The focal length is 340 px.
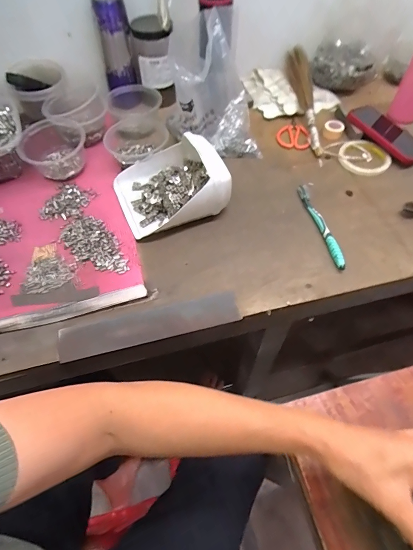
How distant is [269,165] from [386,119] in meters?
0.328

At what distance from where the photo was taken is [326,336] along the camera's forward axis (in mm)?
1086

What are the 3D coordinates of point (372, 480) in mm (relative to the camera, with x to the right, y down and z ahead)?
(138, 171, 281)

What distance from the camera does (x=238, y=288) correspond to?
1.642ft

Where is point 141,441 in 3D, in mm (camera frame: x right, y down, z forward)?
(-62, 158, 321)

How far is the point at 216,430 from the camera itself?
0.315 meters

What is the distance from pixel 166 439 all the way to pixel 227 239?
32.3cm

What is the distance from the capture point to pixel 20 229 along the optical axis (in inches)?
21.49

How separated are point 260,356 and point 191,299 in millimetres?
230

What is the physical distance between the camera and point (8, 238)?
53.7 centimetres

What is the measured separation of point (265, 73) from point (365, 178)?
0.364 meters

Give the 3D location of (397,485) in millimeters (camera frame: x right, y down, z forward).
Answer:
(158, 174, 279)

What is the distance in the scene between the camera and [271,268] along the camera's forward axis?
520 millimetres

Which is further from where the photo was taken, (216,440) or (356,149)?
(356,149)

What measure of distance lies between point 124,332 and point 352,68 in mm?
716

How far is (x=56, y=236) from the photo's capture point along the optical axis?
0.537 meters

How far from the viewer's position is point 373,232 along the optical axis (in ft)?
1.842

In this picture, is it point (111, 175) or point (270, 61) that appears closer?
point (111, 175)

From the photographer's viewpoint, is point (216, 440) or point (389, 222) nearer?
point (216, 440)

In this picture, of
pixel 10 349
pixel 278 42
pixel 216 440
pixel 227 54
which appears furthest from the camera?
pixel 278 42

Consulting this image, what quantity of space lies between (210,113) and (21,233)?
0.394 meters

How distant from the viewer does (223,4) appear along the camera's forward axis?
614 millimetres

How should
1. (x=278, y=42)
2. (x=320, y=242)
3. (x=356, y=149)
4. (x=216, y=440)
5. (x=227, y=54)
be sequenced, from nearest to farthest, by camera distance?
(x=216, y=440), (x=320, y=242), (x=227, y=54), (x=356, y=149), (x=278, y=42)
